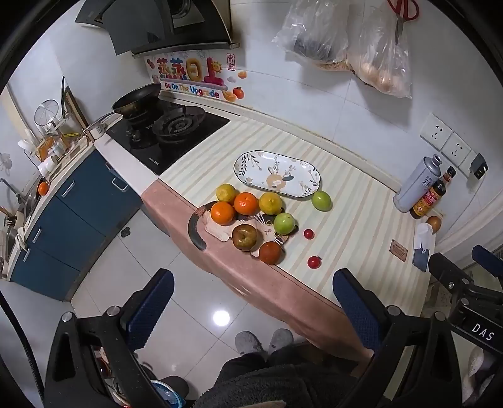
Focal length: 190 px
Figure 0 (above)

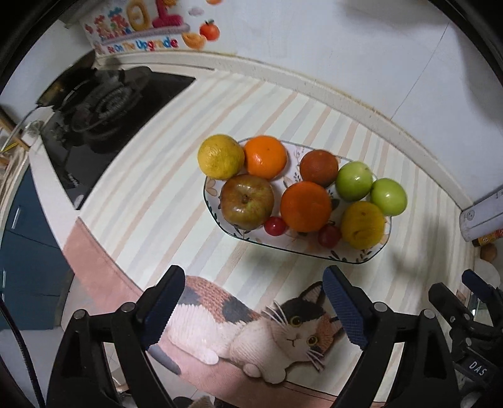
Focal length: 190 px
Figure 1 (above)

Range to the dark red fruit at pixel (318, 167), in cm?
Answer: Roughly 22.7 cm from the viewpoint.
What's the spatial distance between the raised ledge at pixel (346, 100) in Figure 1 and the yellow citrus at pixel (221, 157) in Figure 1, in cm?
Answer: About 29.0 cm apart.
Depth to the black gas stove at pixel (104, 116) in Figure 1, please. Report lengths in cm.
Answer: That's 30.1 cm.
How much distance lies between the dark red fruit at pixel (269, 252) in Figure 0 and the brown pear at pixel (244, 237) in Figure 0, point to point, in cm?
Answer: Roughly 6.8 cm.
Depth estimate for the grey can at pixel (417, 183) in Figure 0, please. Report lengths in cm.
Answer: It's 42.7 cm away.
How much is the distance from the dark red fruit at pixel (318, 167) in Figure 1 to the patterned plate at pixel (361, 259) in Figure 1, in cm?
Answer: Best guess: 13.2 cm.
